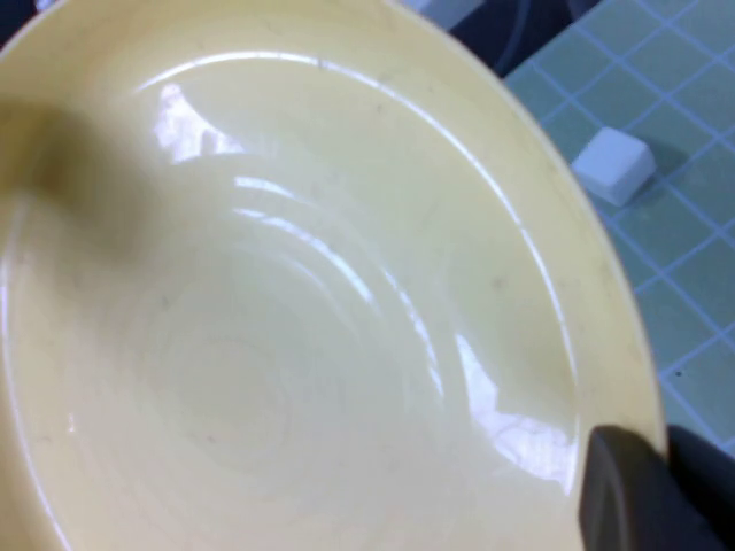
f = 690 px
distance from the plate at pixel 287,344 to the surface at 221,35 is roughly 7.2 cm
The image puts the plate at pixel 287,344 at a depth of 16.4 cm.
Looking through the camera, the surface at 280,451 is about 16.6 cm away.
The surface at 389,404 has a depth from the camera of 15.2 cm.
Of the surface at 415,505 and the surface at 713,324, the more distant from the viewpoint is the surface at 713,324.
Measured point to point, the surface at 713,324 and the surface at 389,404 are 29.3 cm apart.
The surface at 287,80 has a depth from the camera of 15.5 cm.
